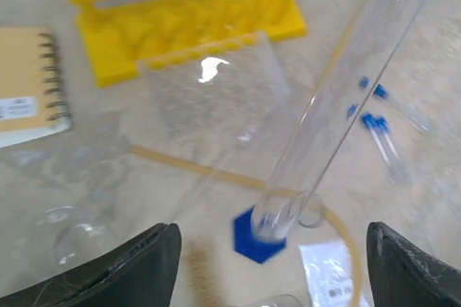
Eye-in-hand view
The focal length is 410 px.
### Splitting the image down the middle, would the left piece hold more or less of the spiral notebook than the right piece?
more

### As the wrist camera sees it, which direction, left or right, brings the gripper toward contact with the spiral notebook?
left

